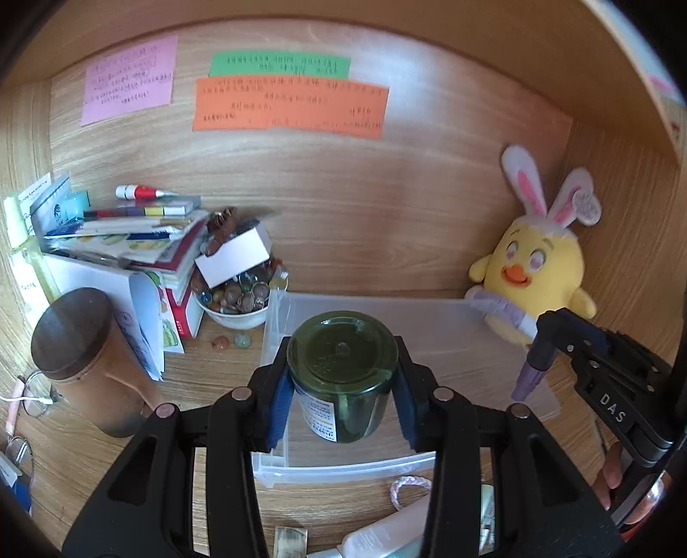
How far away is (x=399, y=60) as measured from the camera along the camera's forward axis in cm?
20.9

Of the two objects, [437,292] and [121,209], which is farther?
[437,292]

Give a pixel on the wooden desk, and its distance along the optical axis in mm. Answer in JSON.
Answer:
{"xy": [202, 382], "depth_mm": 226}

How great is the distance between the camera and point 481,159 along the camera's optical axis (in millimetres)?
291

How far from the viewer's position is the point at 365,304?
254mm

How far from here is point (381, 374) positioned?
92 millimetres

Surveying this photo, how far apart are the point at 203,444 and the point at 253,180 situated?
0.272m

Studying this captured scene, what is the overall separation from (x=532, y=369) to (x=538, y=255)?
17.0cm

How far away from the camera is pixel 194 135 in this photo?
0.225 m

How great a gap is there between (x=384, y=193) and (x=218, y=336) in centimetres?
26.1

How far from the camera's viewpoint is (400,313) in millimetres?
269

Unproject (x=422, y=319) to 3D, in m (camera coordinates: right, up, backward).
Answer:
(0.087, -0.045, -0.279)

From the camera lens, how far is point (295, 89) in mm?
218

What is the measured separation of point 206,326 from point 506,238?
0.415 meters

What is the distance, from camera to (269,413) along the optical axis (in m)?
0.071

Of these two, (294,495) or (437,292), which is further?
(437,292)

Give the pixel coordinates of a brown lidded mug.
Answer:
[86, 361]

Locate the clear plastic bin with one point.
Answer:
[447, 326]

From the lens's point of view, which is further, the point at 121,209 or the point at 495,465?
the point at 121,209

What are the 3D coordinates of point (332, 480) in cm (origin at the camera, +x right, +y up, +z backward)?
(-0.9, -16.9, -17.2)
